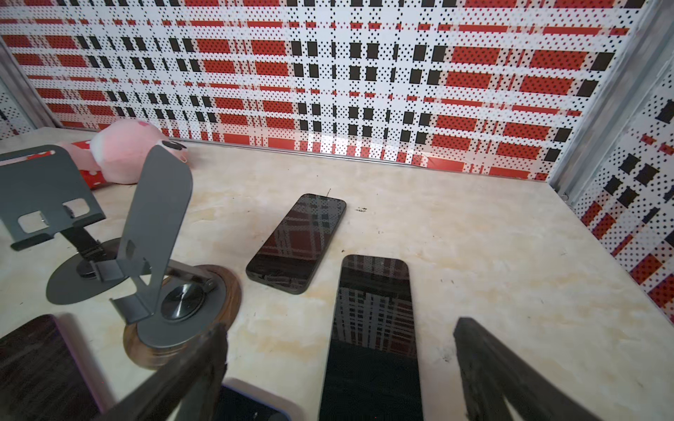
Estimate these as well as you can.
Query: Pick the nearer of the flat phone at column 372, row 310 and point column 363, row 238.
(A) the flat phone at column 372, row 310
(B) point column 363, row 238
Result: A
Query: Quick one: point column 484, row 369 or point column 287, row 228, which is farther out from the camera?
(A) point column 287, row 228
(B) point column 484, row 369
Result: A
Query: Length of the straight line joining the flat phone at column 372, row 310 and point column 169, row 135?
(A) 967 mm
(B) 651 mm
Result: B
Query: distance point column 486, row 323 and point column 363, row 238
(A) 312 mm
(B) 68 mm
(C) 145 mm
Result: C
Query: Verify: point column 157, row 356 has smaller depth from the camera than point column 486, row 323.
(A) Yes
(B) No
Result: A
